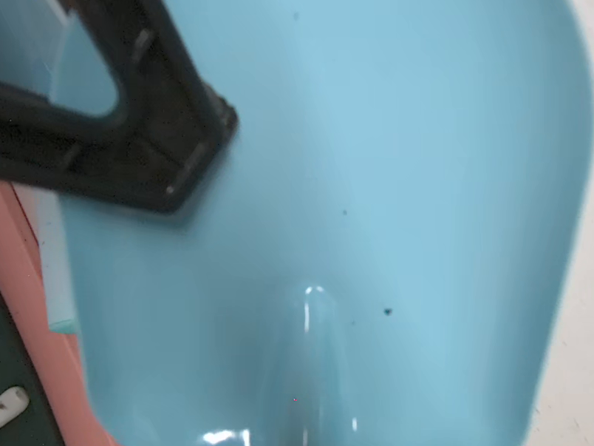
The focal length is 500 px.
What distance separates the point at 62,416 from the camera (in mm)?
291

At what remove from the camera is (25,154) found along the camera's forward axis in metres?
0.066

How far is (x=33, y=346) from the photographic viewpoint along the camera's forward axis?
0.299 meters

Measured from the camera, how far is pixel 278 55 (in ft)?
0.339

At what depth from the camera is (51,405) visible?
0.295 meters

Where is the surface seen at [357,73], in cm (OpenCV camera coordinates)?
(1.2, -2.8, 10.5)

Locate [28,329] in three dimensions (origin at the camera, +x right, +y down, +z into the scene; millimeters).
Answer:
(-166, 62, 301)

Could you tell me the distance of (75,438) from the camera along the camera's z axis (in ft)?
0.940

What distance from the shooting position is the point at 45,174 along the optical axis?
0.066 m

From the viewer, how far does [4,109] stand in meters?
0.061

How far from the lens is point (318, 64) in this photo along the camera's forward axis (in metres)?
0.104
